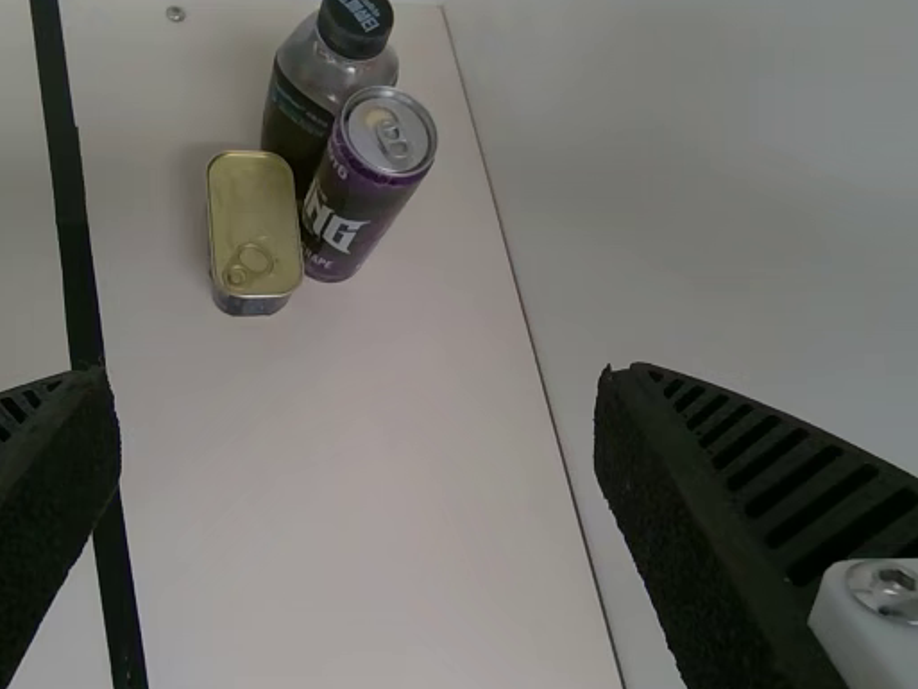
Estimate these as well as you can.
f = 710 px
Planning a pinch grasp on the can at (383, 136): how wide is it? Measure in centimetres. Close to 5.0 cm.
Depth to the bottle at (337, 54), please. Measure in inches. 15.1 in from the camera.
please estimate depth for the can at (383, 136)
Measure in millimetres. Its depth is about 371 mm.
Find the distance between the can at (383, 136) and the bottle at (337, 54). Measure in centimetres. I get 5.7 cm.
